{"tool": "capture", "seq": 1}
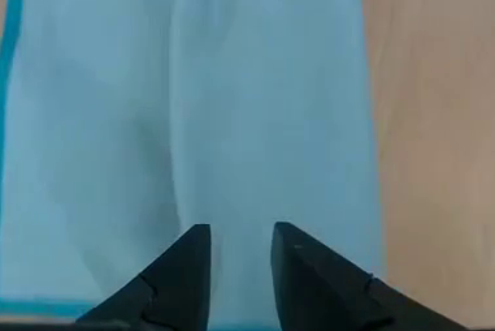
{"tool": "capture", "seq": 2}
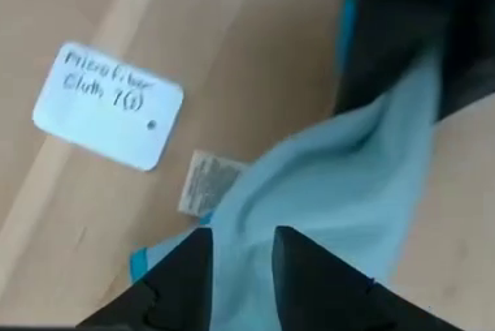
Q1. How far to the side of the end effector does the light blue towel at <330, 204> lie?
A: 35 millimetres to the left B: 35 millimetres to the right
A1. B

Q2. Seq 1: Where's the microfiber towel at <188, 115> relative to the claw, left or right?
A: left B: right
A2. A

